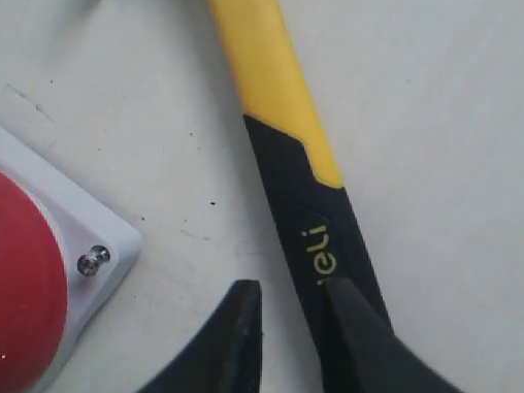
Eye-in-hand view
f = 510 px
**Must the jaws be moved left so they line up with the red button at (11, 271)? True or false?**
true

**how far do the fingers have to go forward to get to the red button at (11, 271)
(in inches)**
1.4 inches

